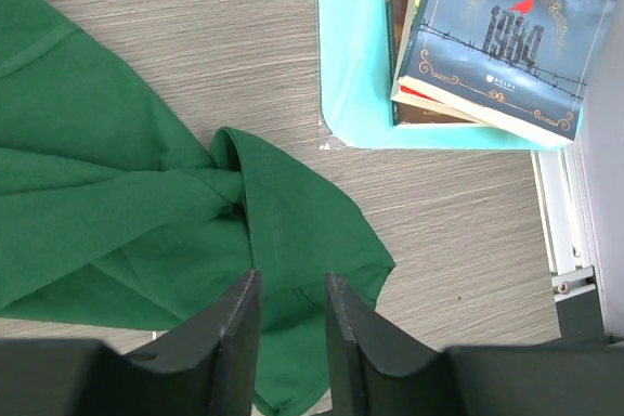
**Question:** Where does the book seen at (504, 46) sit, left or right, with respect to the gripper? Answer in JSON.
**Answer:** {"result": "right"}

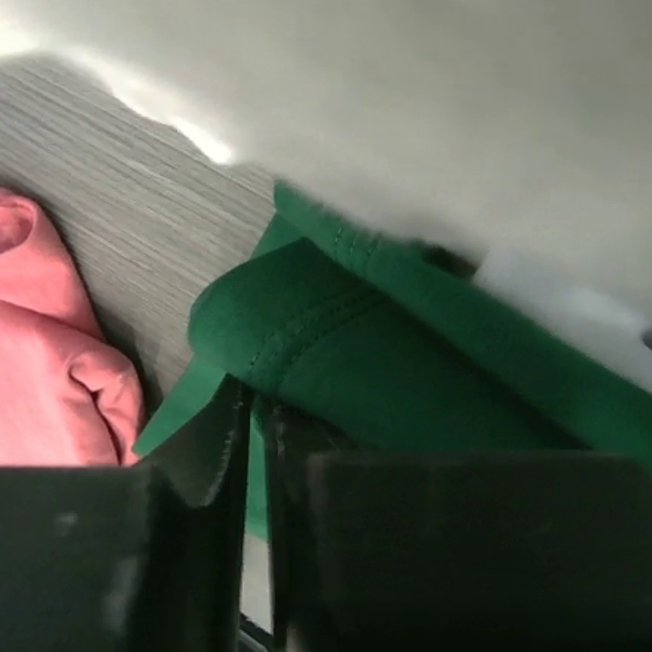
**Question:** Where does the green cloth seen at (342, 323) sit, left or right, with respect to the gripper? Answer in JSON.
**Answer:** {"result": "right"}

